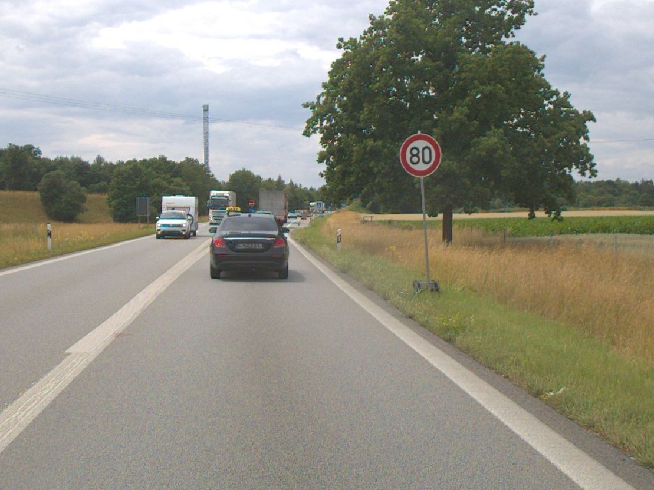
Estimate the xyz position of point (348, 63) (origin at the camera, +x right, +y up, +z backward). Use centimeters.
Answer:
(96, 755, -4152)

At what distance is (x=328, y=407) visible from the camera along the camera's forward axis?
24.8ft

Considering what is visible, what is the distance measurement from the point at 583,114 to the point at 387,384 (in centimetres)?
3580

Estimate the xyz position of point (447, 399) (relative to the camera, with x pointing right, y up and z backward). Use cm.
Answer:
(99, -121, -804)

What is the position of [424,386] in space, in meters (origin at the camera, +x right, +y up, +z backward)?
(0.86, -1.19, -8.61)

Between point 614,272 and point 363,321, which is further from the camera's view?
point 614,272

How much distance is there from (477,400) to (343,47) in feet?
113

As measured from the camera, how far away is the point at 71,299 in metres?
16.4

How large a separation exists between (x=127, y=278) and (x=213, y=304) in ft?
20.4

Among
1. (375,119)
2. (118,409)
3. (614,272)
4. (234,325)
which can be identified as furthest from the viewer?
(375,119)

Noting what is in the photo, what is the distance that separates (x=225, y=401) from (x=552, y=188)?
33730 mm

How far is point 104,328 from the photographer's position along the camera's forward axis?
40.3ft

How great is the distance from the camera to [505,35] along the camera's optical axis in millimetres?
43050

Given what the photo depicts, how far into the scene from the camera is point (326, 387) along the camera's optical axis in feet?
27.5

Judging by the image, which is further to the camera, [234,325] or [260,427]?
[234,325]

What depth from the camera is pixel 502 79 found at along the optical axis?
37461 mm

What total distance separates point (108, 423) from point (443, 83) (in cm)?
3319

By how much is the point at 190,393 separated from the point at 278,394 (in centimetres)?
74

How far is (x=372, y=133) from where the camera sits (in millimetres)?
41048

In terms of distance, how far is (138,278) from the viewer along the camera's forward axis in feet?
70.7

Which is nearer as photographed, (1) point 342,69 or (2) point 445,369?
(2) point 445,369

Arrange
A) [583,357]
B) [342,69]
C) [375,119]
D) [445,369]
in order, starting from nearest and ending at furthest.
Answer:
1. [445,369]
2. [583,357]
3. [375,119]
4. [342,69]

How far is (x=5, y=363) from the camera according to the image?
370 inches
